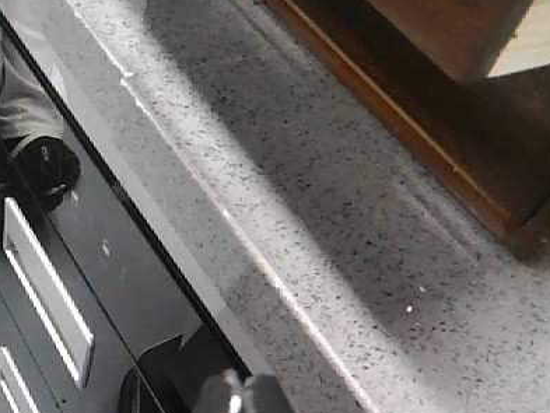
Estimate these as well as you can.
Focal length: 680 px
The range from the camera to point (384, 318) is 28 cm.
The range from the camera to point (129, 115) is 34 cm.
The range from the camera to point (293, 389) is 27 cm.
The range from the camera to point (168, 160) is 32 cm.
